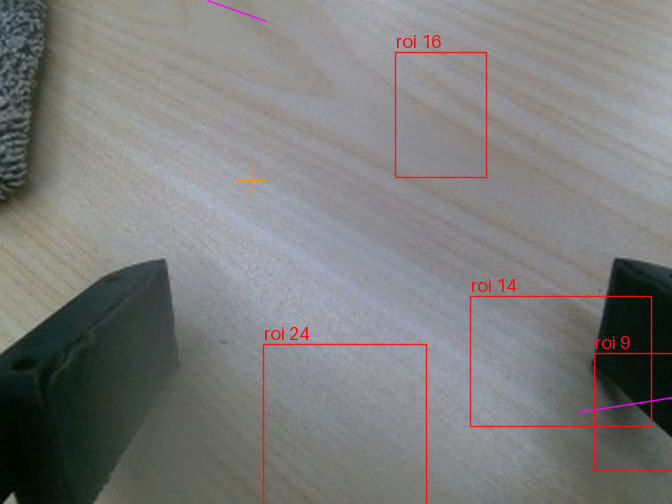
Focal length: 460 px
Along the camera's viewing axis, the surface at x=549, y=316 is 0.10 m out.
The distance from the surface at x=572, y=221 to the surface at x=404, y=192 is 0.04 m.
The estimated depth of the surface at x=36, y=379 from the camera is 0.05 m.
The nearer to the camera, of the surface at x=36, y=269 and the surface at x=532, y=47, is the surface at x=36, y=269.
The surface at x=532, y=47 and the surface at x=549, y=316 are 0.09 m apart.
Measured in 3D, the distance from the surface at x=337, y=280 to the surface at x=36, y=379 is 0.07 m.
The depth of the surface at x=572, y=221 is 0.11 m.
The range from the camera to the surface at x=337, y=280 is 0.11 m.
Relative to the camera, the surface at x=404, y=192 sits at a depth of 0.12 m.
